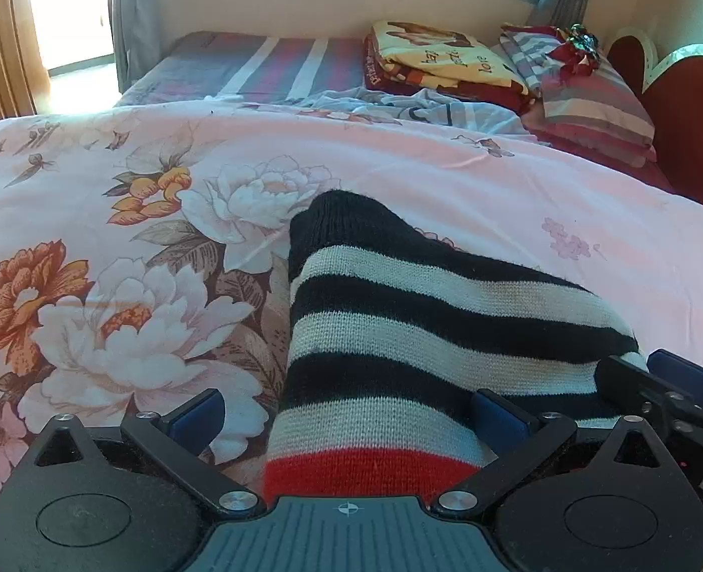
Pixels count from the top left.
(1) Could you estimate how far the small garment located at 398,317 is from the camera? Round it. Don't use digits.
Solution: fourteen centimetres
(2) What distance is pixel 149,206 from the camera at? Round it. Don't use digits.
Solution: twenty-two centimetres
(3) Say the depth of the pink floral bedcover located at 97,267. Round it. Don't use digits.
Solution: nineteen centimetres
